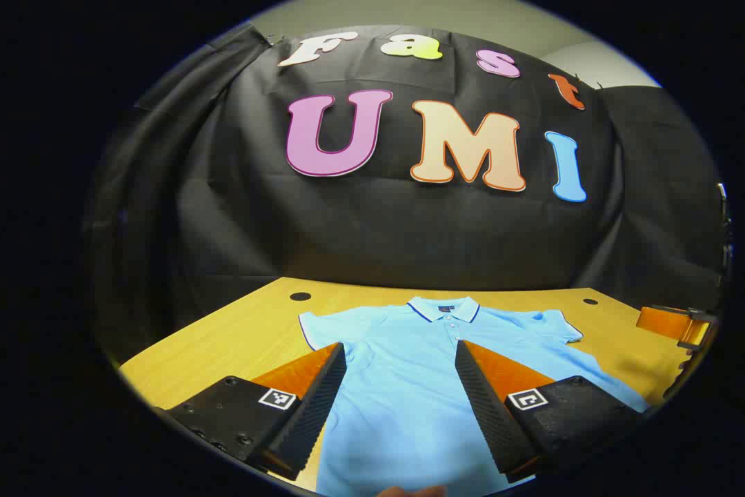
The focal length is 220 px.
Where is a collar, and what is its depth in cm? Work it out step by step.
Location: (423, 306)
Endpoints: (413, 308), (478, 309)
Apparent size = √((478 - 413)² + (309 - 308)²) = 65 px
Actual size ≈ 14.3 cm
Depth = focal length · actual size / apparent size = 220 · 14.3 / 65 = 48.4 cm
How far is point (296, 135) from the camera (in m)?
0.485
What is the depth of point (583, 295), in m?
0.532
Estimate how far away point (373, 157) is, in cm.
51.7
